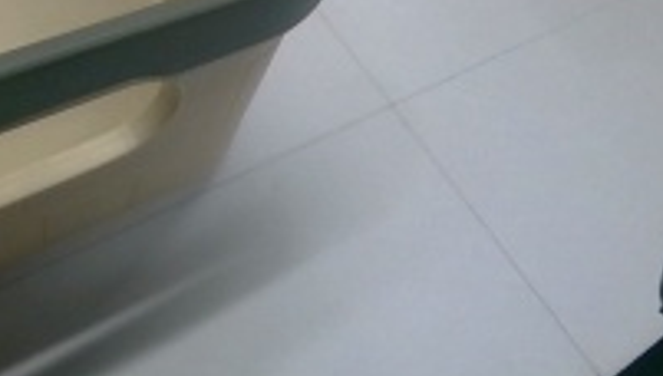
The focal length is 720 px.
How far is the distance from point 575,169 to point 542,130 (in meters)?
0.018

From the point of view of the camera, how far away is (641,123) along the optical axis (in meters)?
0.273

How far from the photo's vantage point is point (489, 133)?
248 mm

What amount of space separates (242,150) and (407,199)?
5.3cm

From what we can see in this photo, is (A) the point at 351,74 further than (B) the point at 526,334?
Yes

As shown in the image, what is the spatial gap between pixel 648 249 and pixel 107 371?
0.581 ft

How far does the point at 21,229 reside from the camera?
0.492ft

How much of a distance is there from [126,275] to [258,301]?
0.036 meters

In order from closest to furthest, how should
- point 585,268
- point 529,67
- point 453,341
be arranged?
point 453,341
point 585,268
point 529,67

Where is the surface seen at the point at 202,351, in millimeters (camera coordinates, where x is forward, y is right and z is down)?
(180, -33, 42)

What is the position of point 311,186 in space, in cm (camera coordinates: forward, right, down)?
(21.6, -0.7, 0.0)

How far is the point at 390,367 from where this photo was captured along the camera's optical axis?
19.5 centimetres

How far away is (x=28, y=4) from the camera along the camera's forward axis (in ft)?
0.700

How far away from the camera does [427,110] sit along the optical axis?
244mm

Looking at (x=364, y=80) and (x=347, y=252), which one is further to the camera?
(x=364, y=80)

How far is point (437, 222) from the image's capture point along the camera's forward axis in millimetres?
224

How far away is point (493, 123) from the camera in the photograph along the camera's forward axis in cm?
25.1

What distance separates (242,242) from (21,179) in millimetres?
75

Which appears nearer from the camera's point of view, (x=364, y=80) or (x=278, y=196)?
(x=278, y=196)

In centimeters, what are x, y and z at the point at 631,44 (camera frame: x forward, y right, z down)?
(29.3, 11.6, -5.5)

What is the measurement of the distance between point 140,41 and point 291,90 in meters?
0.114

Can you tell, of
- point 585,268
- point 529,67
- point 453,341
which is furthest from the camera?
point 529,67

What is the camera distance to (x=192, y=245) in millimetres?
194
